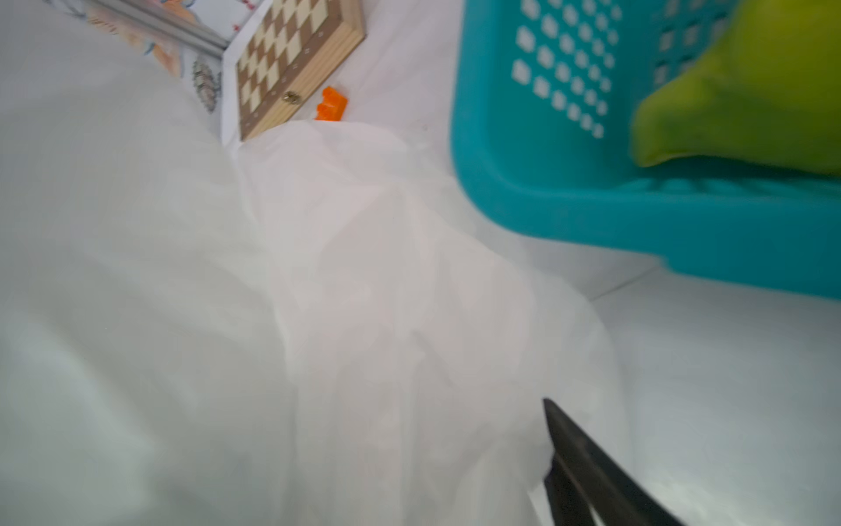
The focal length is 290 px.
Please give the horizontal and the vertical move that line up the jaws with the yellow-green fruit at (751, 106).
Right: 10.9 centimeters / up: 8.3 centimeters
What's the along-axis gap between the gripper tips and the yellow-green fruit at (751, 106)?
3.9 centimeters
